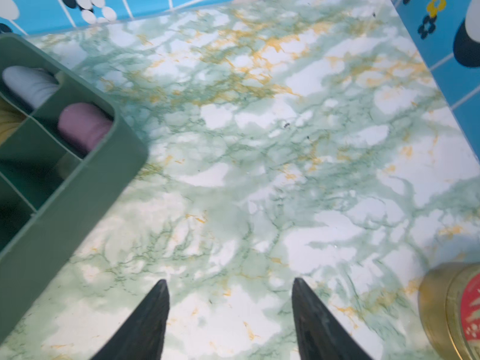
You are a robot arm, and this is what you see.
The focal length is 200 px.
Operator: would 220mm of forward travel leave the gripper short of the purple roll
Robot: no
Operator: Is the purple roll located at the right of the gripper, in this picture?
Robot: no
Operator: To point my fingers straight at the purple roll, up or down in my image?
Robot: up
